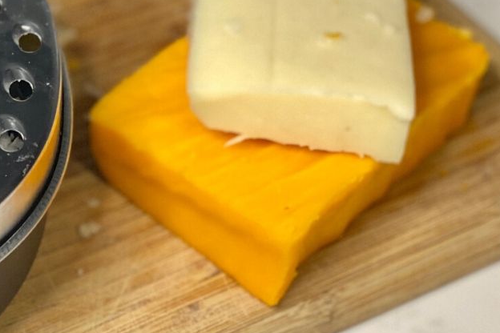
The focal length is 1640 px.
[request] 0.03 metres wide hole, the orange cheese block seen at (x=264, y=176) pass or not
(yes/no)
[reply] No
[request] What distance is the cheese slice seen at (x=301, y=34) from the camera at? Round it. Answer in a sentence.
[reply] The camera is separated from the cheese slice seen at (x=301, y=34) by 0.42 metres.
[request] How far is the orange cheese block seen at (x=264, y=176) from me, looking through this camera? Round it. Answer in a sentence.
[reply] The image puts the orange cheese block seen at (x=264, y=176) at a depth of 0.41 metres.
